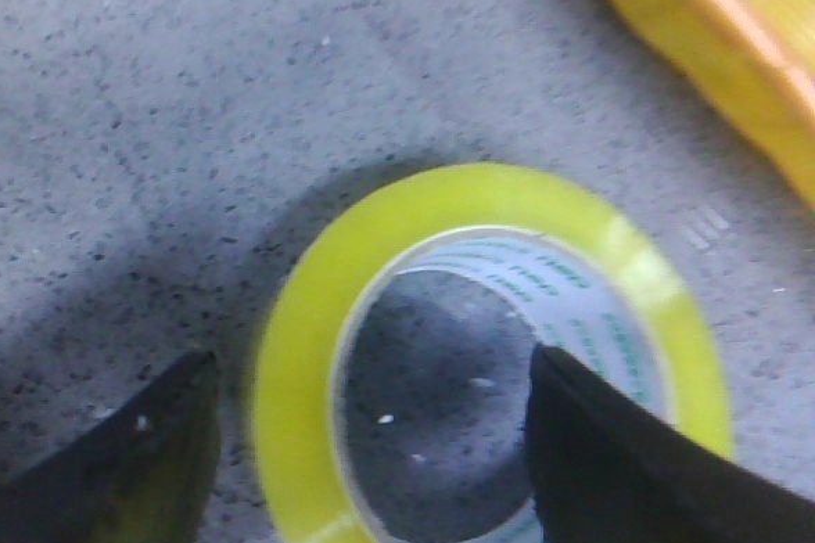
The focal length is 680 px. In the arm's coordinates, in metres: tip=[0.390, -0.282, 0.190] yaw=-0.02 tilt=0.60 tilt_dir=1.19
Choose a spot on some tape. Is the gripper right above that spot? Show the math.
Tape: at (527, 236)
Going straight down, the gripper lands at: (338, 421)
Gap right in the picture ≈ 0.042 m
Gap up in the picture ≈ 0.042 m
Picture right, in the arm's axes = (cos(yaw), sin(yaw)) = (cos(-0.02), sin(-0.02)) = (1.000, -0.020)
Picture up, in the arm's axes = (-sin(yaw), cos(yaw)) = (0.020, 1.000)
Move = gap right × picture right + gap up × picture up = 0.042 × (1.000, -0.020) + 0.042 × (0.020, 1.000) = (0.043, 0.041) m
Goal = tip + move = (0.390, -0.282) + (0.043, 0.041) = (0.433, -0.241) m
Distance to move = √(0.043² + 0.041²) = 0.059 m
Lined up (within 0.02 m)? 0.059 ≥ 0.02, so no
